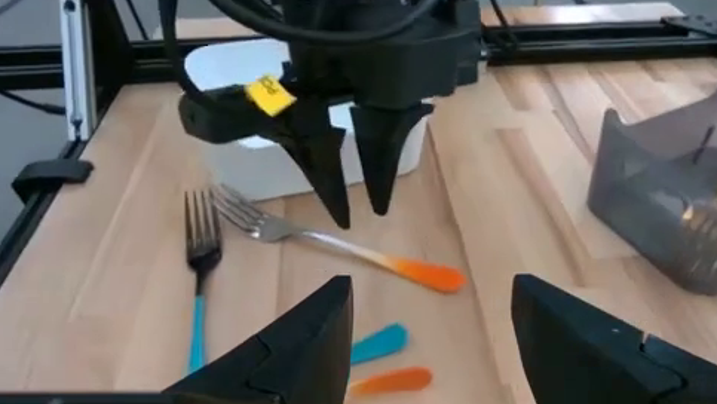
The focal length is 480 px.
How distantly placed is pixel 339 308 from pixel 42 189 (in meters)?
0.44

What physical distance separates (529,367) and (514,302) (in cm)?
1.5

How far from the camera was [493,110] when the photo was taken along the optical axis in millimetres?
498

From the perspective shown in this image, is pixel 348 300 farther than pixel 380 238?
No

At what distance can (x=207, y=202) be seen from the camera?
1.340 feet

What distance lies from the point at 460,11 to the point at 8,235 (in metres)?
0.38

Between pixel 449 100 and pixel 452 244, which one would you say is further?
pixel 449 100

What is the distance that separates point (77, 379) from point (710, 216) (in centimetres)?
40.0

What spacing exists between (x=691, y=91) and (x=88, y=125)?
0.64m

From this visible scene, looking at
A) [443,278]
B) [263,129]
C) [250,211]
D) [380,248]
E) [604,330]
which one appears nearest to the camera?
[604,330]

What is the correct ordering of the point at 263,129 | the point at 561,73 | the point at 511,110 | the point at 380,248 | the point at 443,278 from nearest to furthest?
the point at 263,129 → the point at 443,278 → the point at 380,248 → the point at 511,110 → the point at 561,73

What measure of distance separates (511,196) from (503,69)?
22.9 centimetres

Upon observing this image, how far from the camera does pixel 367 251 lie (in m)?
0.36

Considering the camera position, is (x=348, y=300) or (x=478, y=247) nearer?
(x=348, y=300)

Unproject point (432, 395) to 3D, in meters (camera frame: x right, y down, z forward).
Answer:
(0.044, 0.113, 0.274)

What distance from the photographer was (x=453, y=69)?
238mm

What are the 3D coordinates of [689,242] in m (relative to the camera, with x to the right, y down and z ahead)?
(0.222, 0.027, 0.304)

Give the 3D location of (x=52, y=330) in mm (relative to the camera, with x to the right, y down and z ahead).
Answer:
(-197, 83, 322)

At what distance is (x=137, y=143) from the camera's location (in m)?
0.48

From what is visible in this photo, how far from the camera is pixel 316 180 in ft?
0.94

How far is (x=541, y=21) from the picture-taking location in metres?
0.64

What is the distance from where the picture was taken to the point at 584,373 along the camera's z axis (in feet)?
0.24

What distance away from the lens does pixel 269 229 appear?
1.249 ft
